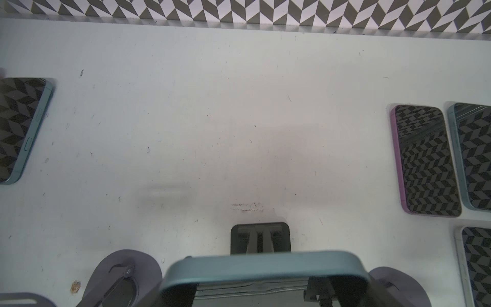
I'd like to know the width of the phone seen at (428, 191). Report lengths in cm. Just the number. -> 8.0
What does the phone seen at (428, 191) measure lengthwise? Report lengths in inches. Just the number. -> 5.8
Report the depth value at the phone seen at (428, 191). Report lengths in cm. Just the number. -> 22.6
